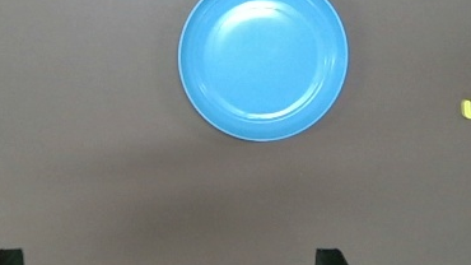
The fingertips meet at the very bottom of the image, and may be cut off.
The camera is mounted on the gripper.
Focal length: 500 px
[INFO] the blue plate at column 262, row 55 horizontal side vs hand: Right
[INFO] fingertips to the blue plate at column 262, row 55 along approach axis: 433 mm
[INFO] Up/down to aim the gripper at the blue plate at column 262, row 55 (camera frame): Up
